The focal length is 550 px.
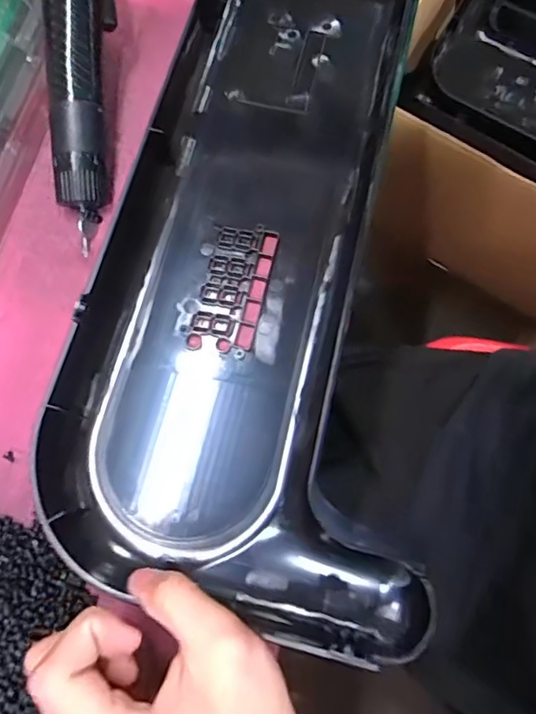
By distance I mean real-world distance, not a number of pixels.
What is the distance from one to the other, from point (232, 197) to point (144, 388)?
13.6cm

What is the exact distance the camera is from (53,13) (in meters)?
0.31

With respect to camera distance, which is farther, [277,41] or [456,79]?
[456,79]

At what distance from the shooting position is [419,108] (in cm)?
81.2

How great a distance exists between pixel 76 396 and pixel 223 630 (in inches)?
5.80

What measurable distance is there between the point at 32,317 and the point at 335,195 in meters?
0.21

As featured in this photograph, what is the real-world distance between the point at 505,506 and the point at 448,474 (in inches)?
1.98

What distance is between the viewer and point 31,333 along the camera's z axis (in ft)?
1.11

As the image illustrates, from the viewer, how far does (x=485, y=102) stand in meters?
0.81

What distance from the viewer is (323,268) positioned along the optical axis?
1.112 ft

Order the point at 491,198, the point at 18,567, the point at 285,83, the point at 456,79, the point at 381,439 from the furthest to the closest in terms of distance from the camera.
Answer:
the point at 456,79
the point at 491,198
the point at 381,439
the point at 285,83
the point at 18,567

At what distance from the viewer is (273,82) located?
14.85 inches

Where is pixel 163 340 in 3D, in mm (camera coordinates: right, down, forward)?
(-62, -13, 330)

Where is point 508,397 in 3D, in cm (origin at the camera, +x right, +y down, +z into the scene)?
(21.7, 3.2, 50.7)

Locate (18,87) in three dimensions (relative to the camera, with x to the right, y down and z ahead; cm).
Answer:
(-16.7, -18.3, 34.8)

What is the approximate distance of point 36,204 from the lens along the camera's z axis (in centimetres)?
35.7

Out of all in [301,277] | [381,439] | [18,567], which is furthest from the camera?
[381,439]

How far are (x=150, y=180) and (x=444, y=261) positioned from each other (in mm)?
585

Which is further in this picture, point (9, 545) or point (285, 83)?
point (285, 83)

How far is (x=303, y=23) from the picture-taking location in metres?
0.39

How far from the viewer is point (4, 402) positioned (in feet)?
1.08

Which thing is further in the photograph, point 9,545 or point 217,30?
point 217,30

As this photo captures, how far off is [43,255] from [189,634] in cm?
23.6
